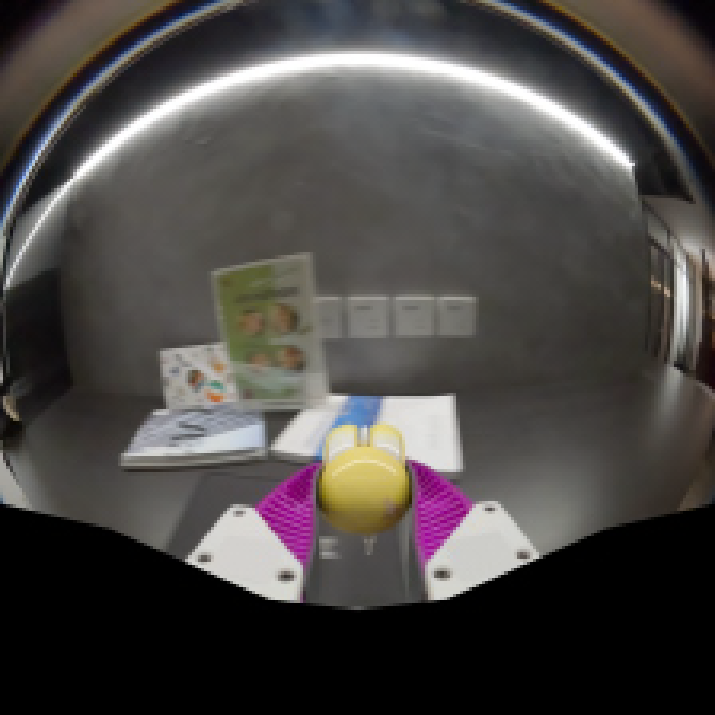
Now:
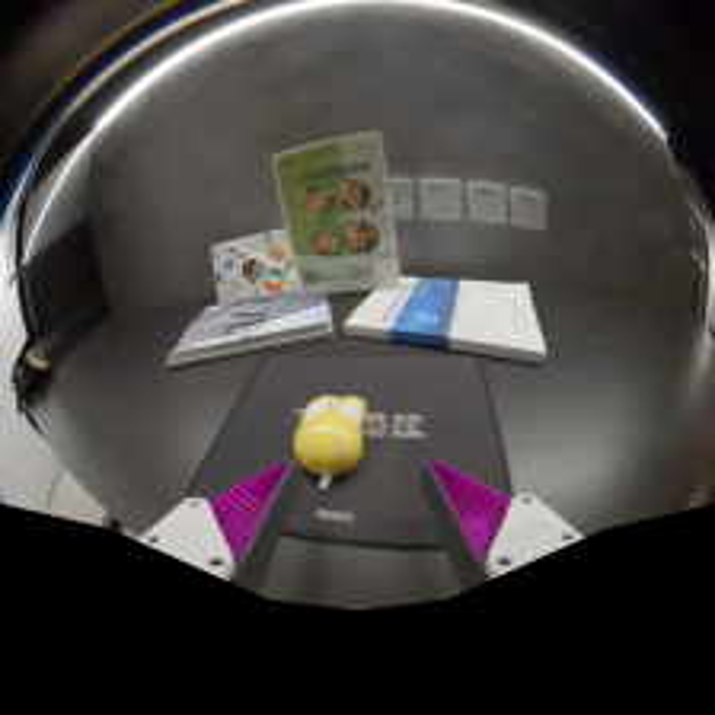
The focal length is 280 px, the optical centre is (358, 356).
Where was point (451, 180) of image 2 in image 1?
[378, 297]
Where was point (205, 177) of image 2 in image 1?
[157, 277]
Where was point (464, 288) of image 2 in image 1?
[388, 406]
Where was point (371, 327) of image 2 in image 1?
[297, 453]
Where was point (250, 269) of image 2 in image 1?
[194, 379]
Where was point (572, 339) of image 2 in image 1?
[495, 445]
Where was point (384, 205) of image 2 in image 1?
[312, 330]
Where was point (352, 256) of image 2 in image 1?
[283, 377]
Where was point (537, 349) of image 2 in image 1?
[452, 468]
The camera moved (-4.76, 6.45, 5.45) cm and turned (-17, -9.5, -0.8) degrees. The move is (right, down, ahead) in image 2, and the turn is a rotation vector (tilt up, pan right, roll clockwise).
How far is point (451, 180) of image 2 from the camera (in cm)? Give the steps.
Match in image 1: (378, 297)
Lens distortion: too large to triangulate
Depth by eye ≈ 45.9 cm
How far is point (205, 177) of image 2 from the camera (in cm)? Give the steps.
Match in image 1: (157, 277)
Lens distortion: too large to triangulate
Depth by eye ≈ 50.2 cm
